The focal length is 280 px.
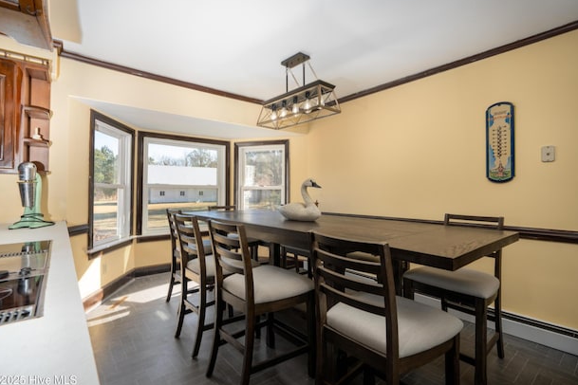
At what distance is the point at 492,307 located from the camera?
2.42 metres

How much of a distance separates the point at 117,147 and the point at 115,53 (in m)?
1.29

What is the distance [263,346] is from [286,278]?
2.56ft

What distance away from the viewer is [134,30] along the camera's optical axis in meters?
2.27

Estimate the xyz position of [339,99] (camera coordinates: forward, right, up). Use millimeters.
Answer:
(3802, 689, 1273)

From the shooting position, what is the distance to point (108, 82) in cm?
279

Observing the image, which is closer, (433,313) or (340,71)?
(433,313)

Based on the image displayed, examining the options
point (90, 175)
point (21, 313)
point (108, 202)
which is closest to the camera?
point (21, 313)

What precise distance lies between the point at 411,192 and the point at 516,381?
181 cm

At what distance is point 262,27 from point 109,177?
2.52 meters

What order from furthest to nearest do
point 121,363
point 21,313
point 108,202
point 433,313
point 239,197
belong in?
point 239,197
point 108,202
point 121,363
point 433,313
point 21,313

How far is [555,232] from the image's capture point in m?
2.12

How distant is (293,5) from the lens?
194cm

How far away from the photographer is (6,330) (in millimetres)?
556

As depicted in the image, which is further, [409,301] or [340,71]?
[340,71]

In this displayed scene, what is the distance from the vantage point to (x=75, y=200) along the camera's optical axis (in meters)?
2.63

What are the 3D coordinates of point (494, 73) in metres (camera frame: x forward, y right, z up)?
(2.46, 1.84, 1.06)

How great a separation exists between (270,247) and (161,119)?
6.91ft

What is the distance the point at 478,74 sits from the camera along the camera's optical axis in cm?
256

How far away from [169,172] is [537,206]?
4216mm

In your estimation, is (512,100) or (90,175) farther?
(90,175)

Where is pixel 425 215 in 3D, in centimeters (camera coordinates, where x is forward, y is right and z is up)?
(294, 146, -25)

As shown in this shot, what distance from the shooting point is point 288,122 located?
13.5 feet
